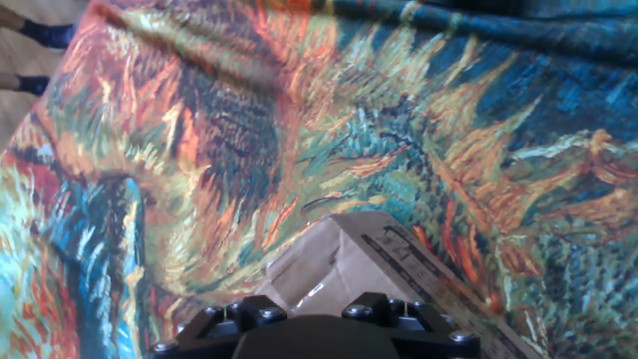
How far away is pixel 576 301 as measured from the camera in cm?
34.6

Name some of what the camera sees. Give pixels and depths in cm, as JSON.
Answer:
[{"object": "box", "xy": [348, 264], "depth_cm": 27.0}]

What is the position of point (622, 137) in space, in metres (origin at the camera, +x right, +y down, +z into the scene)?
(0.227, -0.029, 0.341)

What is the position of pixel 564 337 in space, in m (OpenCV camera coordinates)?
(0.189, 0.126, 0.352)

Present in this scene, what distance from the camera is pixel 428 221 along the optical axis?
0.39 meters

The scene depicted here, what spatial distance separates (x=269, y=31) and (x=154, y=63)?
0.491ft

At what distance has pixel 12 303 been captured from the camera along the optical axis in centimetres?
59.6

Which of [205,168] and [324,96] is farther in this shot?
[205,168]

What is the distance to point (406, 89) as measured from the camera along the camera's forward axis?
40.4cm

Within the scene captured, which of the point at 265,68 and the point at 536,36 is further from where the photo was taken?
the point at 265,68

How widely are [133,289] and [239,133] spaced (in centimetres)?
22.3

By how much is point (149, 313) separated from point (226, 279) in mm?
112

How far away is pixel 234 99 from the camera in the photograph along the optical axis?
0.47 meters

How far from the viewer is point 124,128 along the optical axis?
528mm

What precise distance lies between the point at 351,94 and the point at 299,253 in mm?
195

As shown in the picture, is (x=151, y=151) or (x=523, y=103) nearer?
(x=523, y=103)

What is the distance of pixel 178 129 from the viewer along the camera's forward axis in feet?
1.64

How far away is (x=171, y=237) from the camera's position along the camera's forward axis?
1.637ft
